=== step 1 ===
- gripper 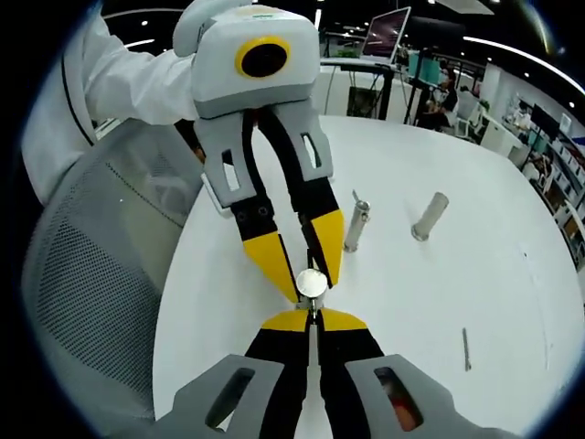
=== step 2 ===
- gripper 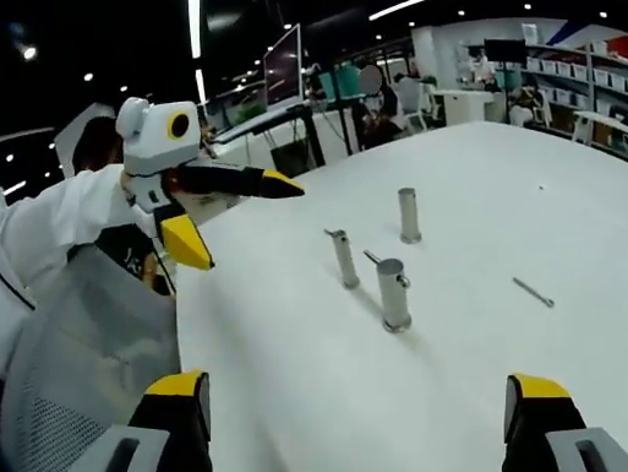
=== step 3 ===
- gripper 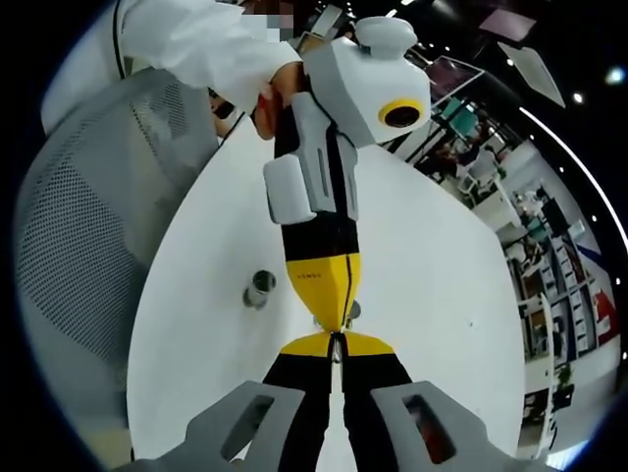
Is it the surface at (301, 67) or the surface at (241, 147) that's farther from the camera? surface at (241, 147)
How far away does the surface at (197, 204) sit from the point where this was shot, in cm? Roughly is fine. 23
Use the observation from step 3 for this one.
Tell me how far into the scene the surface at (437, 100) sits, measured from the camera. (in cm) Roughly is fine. 46
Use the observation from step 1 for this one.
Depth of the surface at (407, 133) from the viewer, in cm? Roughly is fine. 44
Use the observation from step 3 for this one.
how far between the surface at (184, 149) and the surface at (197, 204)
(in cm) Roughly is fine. 10
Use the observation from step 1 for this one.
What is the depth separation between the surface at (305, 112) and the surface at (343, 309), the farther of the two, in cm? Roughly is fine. 5
